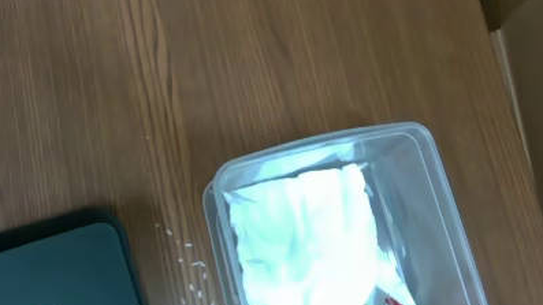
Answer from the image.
How far does the camera sit from pixel <93, 249>? Give it in centimetres. No need to be exact. -> 38 cm.
What distance is pixel <203, 88> from the camera at? Give it in centimetres. No need to be exact. -> 44 cm.
Compare the depth of pixel <482, 12> and pixel <85, 101>; which is closer to the camera? -> Pixel <85, 101>.
